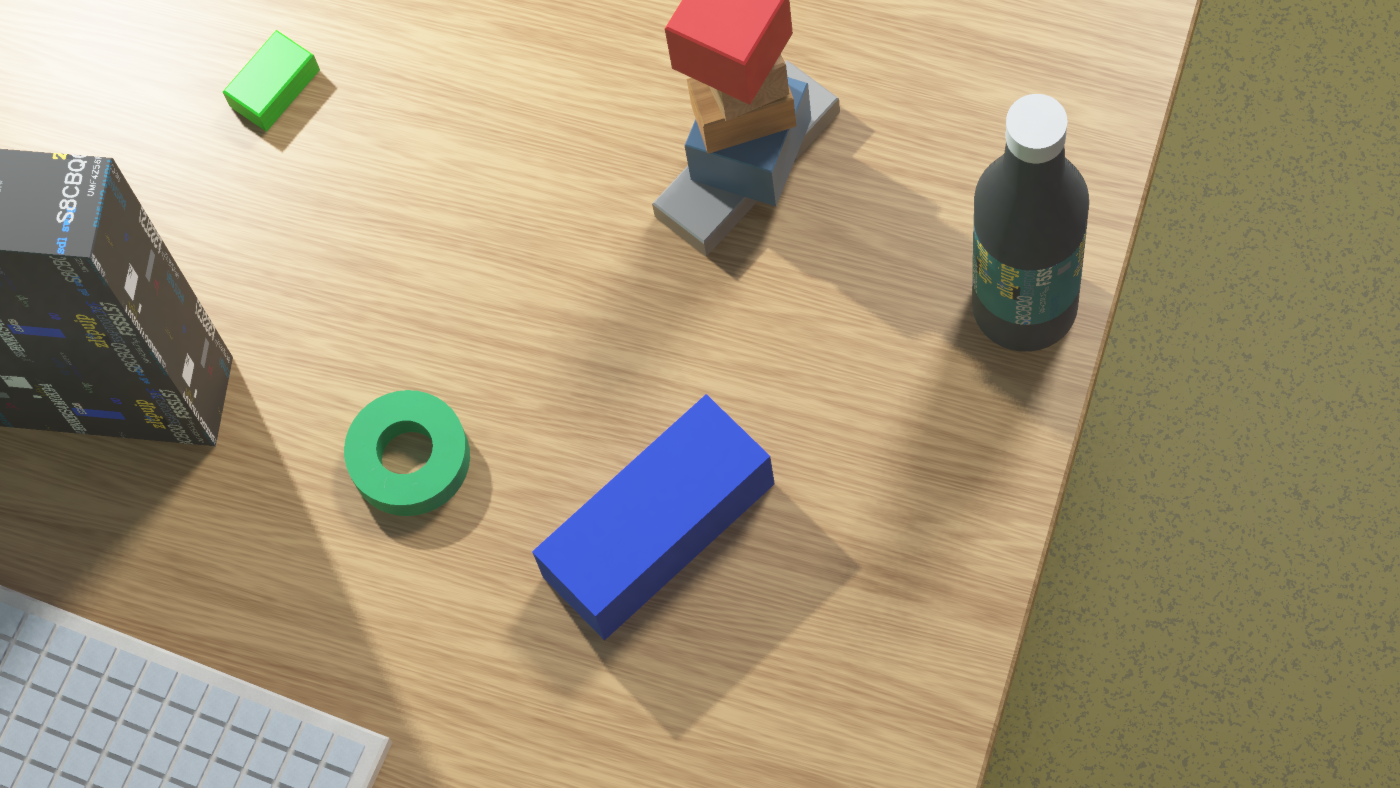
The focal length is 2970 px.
how far is the bottle at <1029, 232> from the block at <655, 516> in real life
Give it in meters. Number only.
Answer:
0.26
The spot at pixel <1383, 209>: more than 3 m from the lens or not?
Answer:
nope
is the spot at pixel <349, 681> more distant from the lens than the spot at pixel <1190, 205>
Answer:
nope
Estimate depth: the bottle at <1029, 232>. Give it in meters. Number only.
Answer:
1.53
How far away from the viewer does the spot at pixel <1132, 268> sit, in meters? Number only.
Answer:
2.54
Give me the depth of the spot at pixel <1122, 322>. Give it in meters. Number only.
Answer:
2.52
please estimate depth for the block at <655, 516>
Give it in meters. Number only.
Answer:
1.60
What's the range from the camera to the spot at pixel <1158, 27>, in meters? Number only.
Answer:
1.73
